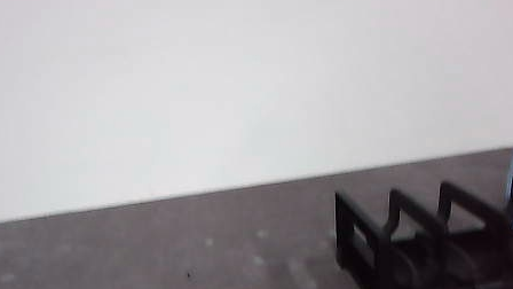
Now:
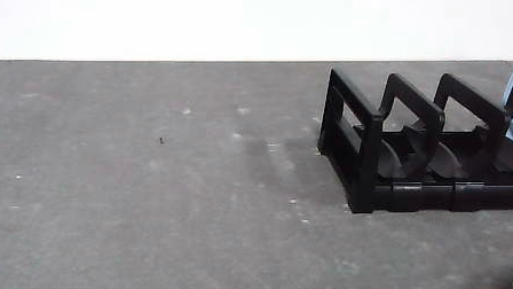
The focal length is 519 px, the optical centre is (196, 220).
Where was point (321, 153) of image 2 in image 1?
[341, 267]
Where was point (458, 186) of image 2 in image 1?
[478, 287]
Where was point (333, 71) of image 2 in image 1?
[337, 194]
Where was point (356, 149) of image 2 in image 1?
[371, 265]
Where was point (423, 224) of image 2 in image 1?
out of view
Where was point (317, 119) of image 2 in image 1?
[333, 234]
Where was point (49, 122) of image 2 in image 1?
[84, 271]
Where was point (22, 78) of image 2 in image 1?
[57, 232]
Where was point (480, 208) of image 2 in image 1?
out of view
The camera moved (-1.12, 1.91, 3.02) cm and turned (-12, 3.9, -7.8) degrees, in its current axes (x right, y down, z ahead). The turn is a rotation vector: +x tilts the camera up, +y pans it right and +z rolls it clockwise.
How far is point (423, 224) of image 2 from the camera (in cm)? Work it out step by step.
Same point in image 1: out of view, so can't triangulate
Depth ≈ 39.5 cm
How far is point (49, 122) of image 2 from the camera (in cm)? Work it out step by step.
Same point in image 1: (84, 271)
Lens distortion: small
With the camera's turn undone = (84, 271) rotated by (12, -3.9, 7.8) degrees = (47, 144)
Shift in y = 144 - 122 = 22 px
Pixels from centre = 144 - 220 = -76 px
Depth = (focal length · move down - pixels from centre · move ahead) / shift = (519 · 1.91 - (-76) · 3.02) / 22 = (991.29 - (-229.52)) / 22 = 1220.81 / 22 = 55.5 cm
